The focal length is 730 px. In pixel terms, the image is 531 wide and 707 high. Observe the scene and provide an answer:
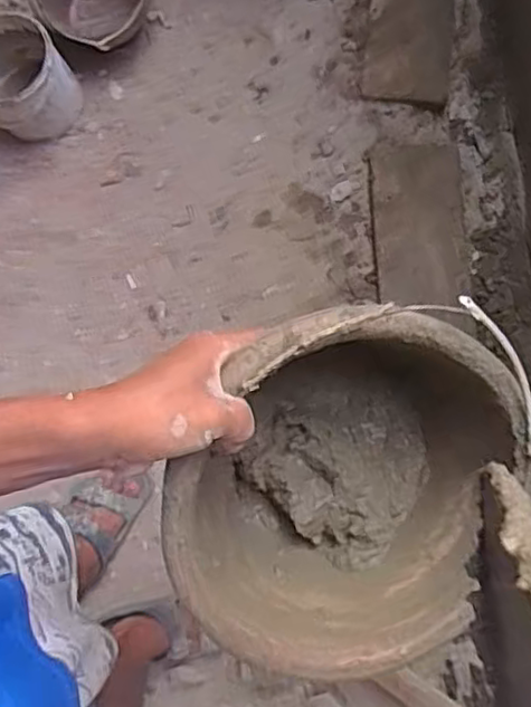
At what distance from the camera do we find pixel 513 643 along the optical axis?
31.1cm

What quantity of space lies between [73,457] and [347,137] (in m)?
1.11

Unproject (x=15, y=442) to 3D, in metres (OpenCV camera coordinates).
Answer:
(-0.136, 0.047, 0.407)

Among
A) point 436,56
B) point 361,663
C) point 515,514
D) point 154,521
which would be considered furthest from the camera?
point 436,56

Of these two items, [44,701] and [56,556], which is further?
[56,556]

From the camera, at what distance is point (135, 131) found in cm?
140.0

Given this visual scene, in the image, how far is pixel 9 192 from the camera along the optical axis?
137.1cm

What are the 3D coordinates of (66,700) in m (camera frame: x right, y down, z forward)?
(-0.145, 0.250, 0.571)

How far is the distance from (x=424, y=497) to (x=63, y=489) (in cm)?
82.3

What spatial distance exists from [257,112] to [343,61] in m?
0.20

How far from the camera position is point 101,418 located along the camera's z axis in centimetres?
40.4

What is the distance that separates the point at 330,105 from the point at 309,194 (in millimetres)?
193

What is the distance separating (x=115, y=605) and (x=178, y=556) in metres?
0.87

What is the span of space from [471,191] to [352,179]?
233 millimetres

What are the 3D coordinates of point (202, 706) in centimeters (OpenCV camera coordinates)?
(-10.2, 56.8, 127.9)

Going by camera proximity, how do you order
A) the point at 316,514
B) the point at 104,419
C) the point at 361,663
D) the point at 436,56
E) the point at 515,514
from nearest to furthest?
the point at 515,514
the point at 104,419
the point at 361,663
the point at 316,514
the point at 436,56

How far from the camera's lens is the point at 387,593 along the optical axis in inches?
22.21

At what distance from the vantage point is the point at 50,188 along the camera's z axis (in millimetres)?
1375

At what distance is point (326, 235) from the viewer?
135.4 centimetres

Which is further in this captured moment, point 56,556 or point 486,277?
point 486,277

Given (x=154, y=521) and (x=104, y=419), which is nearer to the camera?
(x=104, y=419)

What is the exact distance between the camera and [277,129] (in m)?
1.40

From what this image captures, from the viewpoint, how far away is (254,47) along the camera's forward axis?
1.41 m
